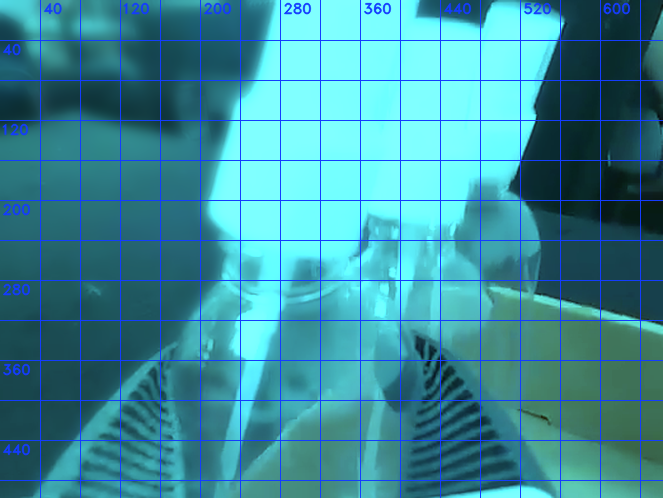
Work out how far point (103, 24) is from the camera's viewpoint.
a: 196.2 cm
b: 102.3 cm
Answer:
a
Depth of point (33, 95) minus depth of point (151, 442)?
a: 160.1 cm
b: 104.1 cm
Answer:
a
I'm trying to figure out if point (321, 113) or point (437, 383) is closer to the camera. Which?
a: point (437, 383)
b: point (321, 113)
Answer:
b
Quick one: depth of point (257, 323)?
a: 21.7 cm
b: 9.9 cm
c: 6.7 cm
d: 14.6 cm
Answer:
b
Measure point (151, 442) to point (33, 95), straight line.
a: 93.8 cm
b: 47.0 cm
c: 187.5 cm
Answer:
c
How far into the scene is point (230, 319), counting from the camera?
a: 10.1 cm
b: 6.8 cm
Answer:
a
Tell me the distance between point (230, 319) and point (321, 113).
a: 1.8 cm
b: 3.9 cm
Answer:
b
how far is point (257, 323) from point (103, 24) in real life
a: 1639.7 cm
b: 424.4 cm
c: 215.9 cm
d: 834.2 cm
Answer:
c
